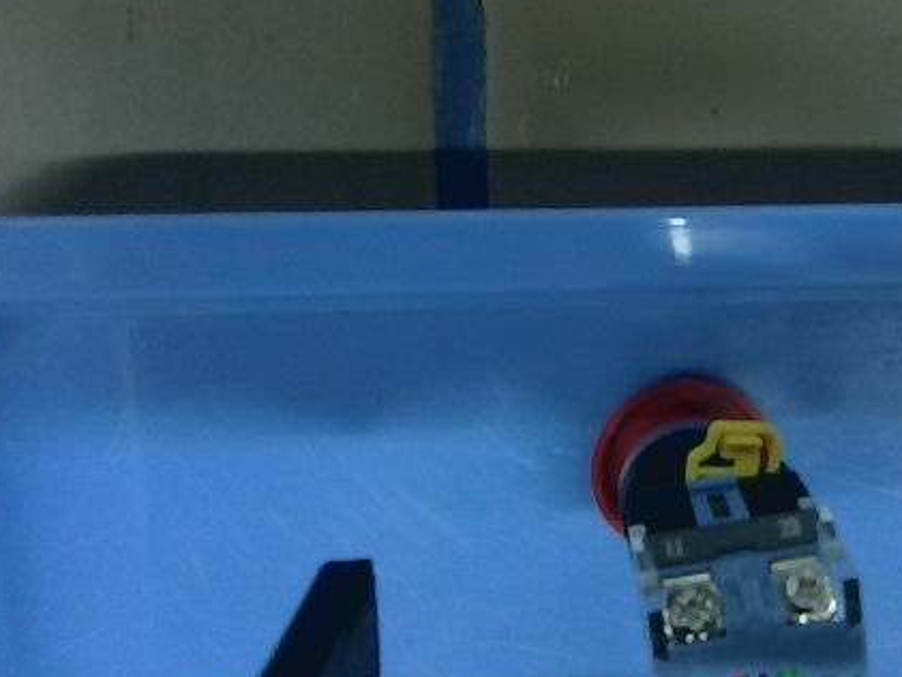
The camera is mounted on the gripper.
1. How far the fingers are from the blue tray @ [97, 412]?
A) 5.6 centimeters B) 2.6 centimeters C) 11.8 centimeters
C
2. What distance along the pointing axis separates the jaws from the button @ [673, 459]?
0.8 centimeters
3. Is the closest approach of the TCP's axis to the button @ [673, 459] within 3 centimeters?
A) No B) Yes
B
